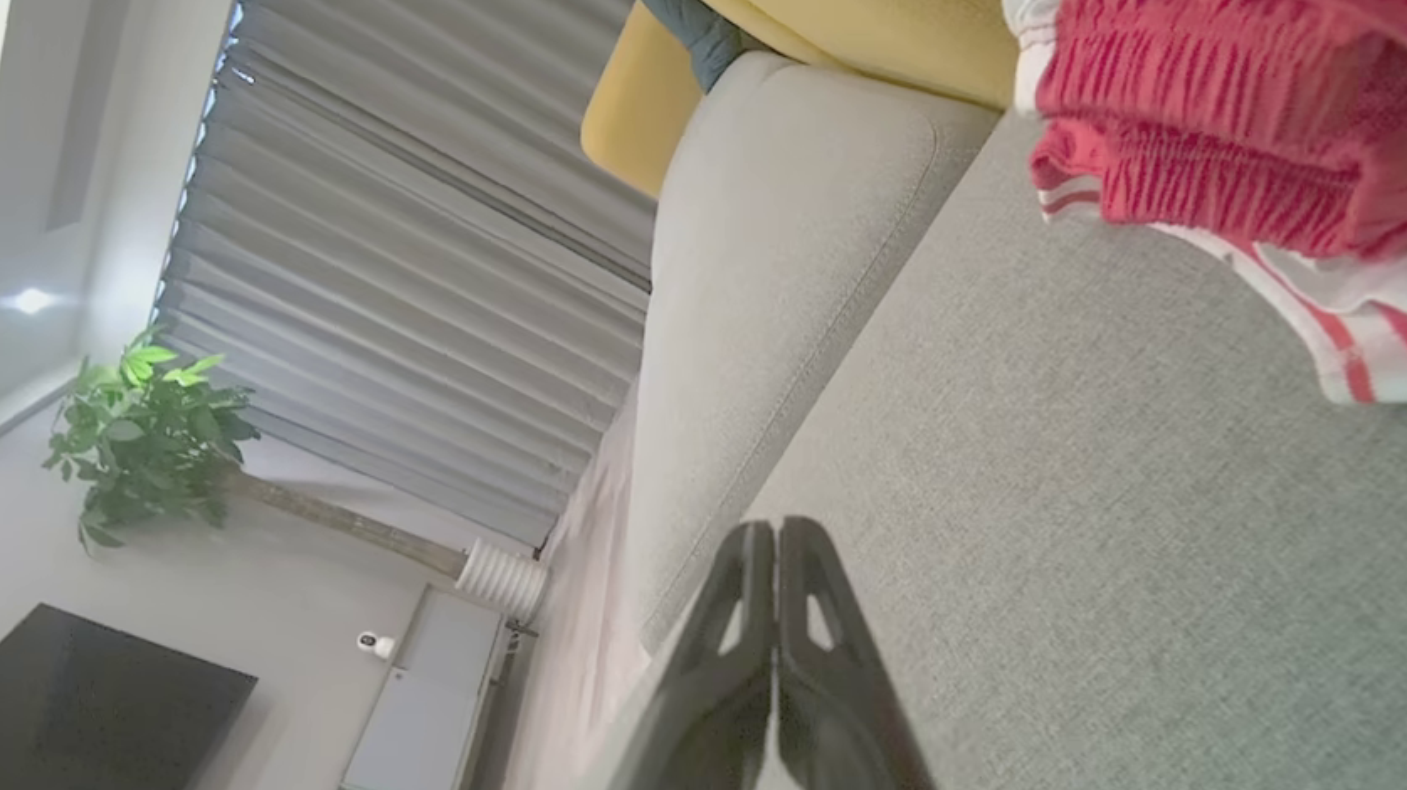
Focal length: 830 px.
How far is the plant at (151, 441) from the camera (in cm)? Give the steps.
Physical size ~ 71.1 cm
Endpoints: (113, 363), (190, 520)
Apparent size = sqrt((190 - 113)**2 + (520 - 363)**2) = 175 px
Distance from the camera = focal length * physical size / apparent size = 830 * 71.1 / 175 = 337.2 cm
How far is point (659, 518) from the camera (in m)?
0.777
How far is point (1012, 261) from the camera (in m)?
0.311
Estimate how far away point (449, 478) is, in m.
4.263
